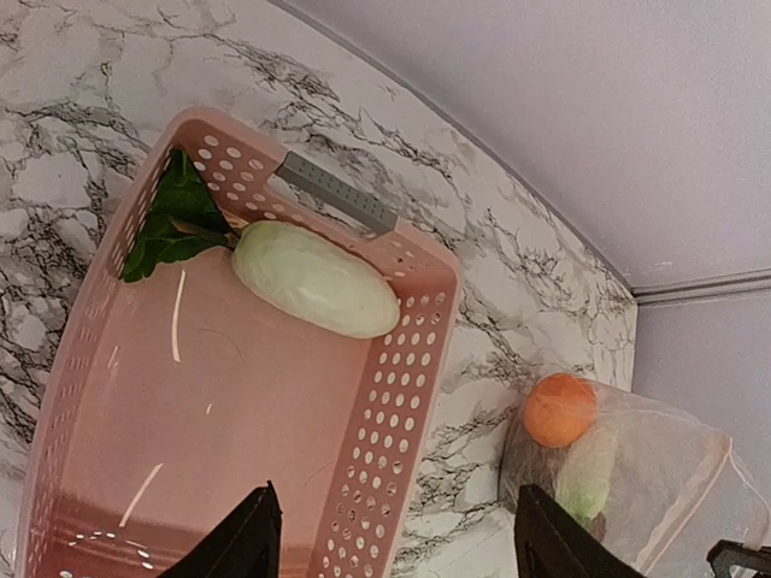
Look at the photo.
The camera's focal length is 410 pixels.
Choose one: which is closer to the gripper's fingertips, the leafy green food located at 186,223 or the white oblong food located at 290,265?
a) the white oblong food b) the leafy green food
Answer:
a)
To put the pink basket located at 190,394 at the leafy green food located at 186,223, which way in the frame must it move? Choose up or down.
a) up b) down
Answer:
a)
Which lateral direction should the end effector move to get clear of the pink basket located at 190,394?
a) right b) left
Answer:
a)
